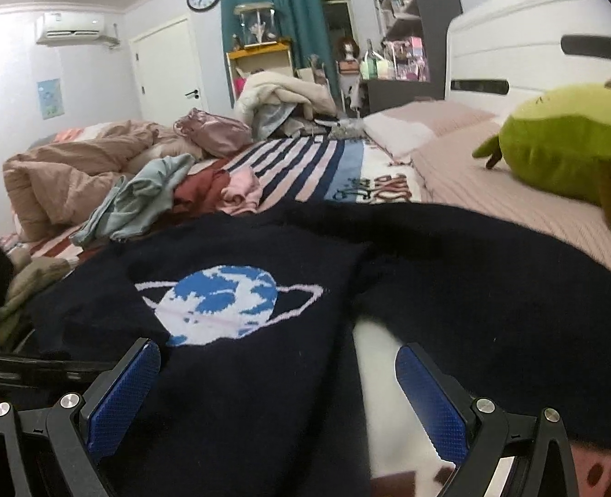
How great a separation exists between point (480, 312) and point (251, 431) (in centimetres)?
18.7

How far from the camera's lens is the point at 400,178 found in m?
0.613

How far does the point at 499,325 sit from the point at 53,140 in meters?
1.532

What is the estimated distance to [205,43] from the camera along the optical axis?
242.2 centimetres

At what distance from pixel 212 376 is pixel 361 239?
233 millimetres

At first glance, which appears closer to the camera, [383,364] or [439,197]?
[383,364]

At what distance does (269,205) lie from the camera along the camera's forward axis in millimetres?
565

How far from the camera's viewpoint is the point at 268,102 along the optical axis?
1643mm

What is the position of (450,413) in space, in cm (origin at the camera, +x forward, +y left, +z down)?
(6.6, -4.5, 4.9)

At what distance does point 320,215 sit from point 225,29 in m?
3.070

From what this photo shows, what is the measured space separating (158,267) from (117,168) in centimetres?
74.6

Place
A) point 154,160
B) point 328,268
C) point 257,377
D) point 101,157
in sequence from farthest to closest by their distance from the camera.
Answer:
point 101,157 > point 154,160 > point 328,268 > point 257,377

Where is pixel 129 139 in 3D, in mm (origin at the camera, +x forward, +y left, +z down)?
(840, 637, -416)

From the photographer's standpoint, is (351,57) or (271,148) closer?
(271,148)

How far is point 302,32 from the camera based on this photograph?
2.225m

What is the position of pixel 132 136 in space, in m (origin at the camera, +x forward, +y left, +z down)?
(0.856, 0.640, -0.436)

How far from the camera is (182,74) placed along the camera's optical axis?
264.1 centimetres

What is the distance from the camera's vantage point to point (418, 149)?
655mm

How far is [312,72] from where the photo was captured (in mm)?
2385

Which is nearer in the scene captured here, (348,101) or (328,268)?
(328,268)

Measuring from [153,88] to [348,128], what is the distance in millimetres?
3036

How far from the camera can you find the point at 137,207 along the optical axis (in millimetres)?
450

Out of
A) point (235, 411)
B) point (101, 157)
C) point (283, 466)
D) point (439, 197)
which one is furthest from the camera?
point (101, 157)
